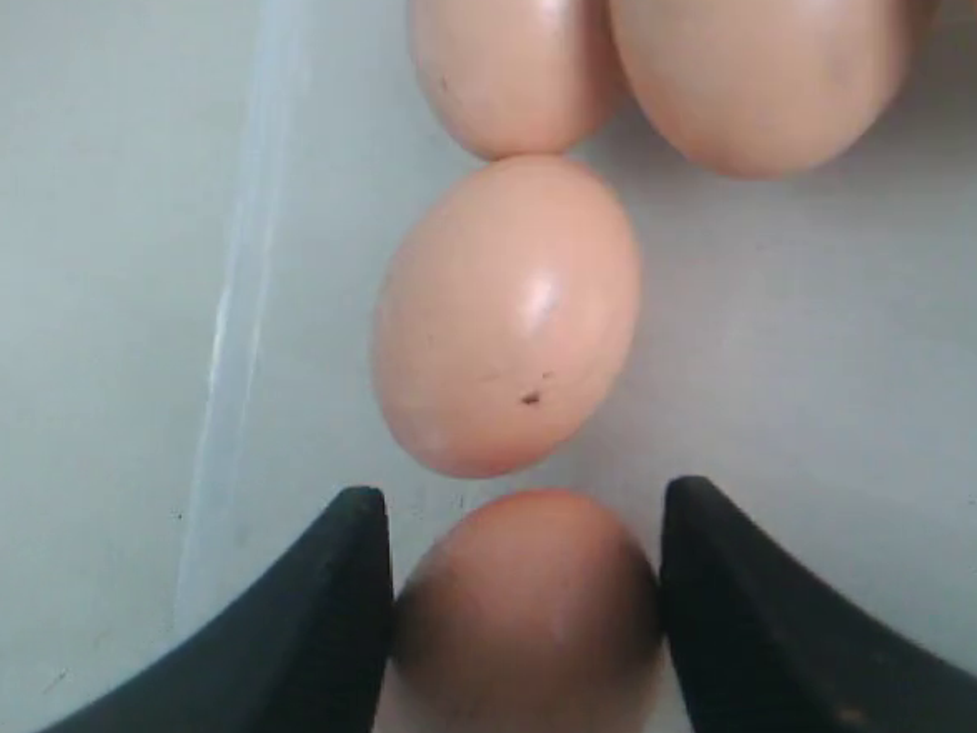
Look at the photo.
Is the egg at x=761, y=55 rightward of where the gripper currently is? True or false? true
